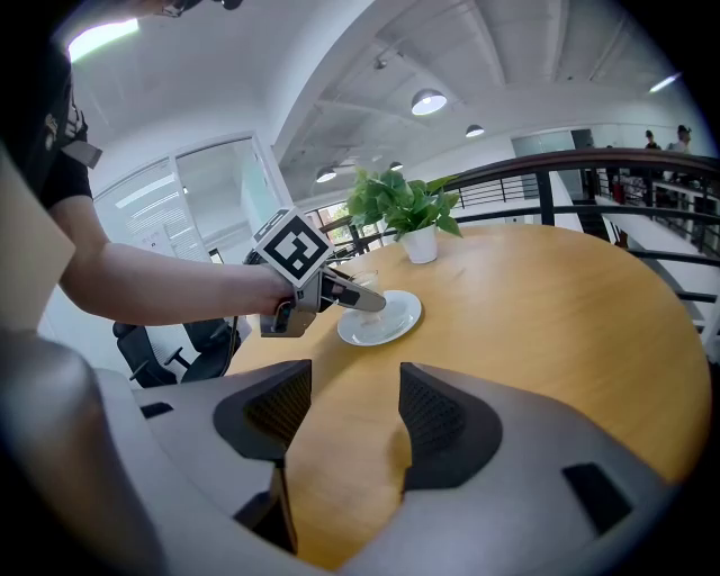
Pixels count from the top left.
far object the dish at (388, 322) vs the spot at pixel (407, 210) ... The spot at pixel (407, 210)
direct distance the dish at (388, 322)–the potted green plant at (405, 203) ... 30 cm
how much farther the spot at pixel (396, 309) is than the spot at pixel (395, 428) ... 17 cm
camera-to-potted green plant at (405, 203) distance ... 40 cm
